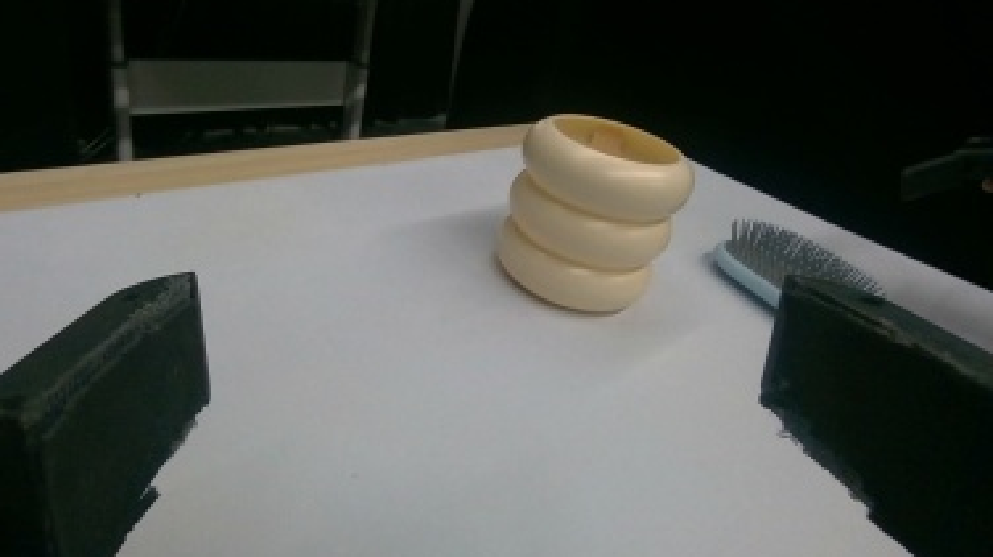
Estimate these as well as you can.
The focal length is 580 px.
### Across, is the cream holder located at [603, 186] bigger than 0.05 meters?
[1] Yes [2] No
1

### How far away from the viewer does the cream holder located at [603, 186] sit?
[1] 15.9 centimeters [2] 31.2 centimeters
2

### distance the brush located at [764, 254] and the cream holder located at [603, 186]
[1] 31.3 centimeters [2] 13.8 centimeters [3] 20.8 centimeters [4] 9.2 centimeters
3

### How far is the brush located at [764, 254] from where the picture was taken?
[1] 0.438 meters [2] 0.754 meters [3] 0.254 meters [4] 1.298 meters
1

